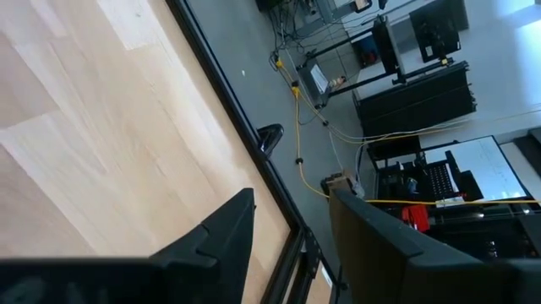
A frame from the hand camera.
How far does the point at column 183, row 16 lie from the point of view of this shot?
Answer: Around 36.3 cm
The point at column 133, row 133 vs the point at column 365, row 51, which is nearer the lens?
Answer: The point at column 133, row 133
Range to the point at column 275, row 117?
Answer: Around 227.3 cm
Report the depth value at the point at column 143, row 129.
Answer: Around 28.0 cm
